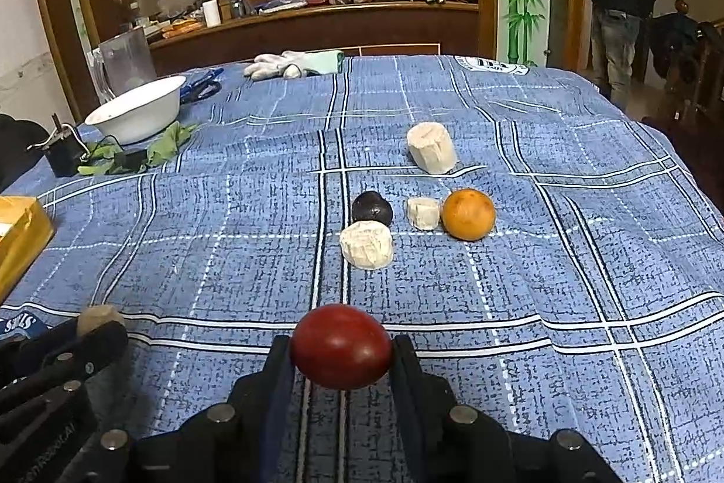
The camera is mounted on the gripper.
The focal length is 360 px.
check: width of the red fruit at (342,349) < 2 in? Yes.
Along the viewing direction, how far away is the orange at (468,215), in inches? Roughly 7.6 in.
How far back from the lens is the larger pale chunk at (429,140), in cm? Maybe 24.8 cm.
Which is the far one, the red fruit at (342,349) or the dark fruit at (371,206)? The dark fruit sits farther back.
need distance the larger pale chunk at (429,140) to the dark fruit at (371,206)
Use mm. The distance is about 80 mm.
